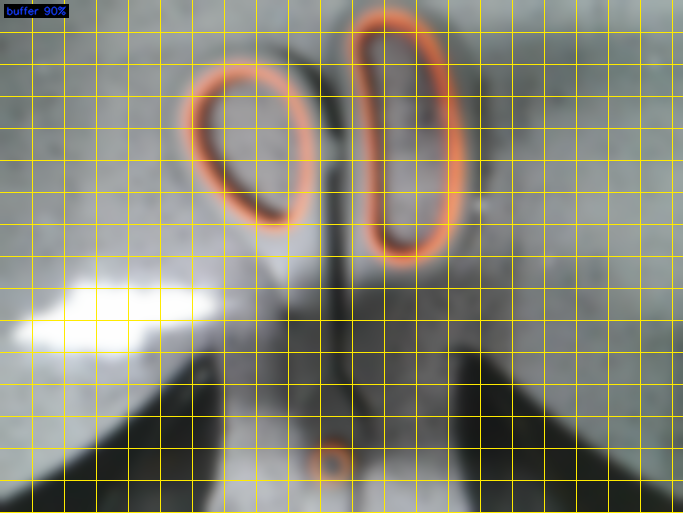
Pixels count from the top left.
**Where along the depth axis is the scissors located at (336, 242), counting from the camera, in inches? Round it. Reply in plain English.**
Around 6 inches.

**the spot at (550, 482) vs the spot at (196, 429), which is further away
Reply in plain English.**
It's the spot at (196, 429).

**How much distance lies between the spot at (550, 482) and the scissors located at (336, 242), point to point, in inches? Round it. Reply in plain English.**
It comes to 3 inches.

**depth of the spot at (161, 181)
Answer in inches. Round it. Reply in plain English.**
Depth: 6 inches.

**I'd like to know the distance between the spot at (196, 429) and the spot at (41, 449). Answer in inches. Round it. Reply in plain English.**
3 inches

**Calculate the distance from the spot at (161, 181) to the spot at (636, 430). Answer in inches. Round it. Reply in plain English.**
Close to 6 inches.

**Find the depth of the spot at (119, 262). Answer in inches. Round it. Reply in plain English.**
It's about 6 inches away.

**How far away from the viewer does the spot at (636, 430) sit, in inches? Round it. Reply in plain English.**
It's roughly 6 inches from the lens.

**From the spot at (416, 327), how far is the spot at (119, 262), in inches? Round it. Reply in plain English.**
I get 3 inches.

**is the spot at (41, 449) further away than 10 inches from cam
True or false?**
False.

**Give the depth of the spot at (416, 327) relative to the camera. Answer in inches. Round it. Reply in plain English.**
I'd estimate 6 inches.

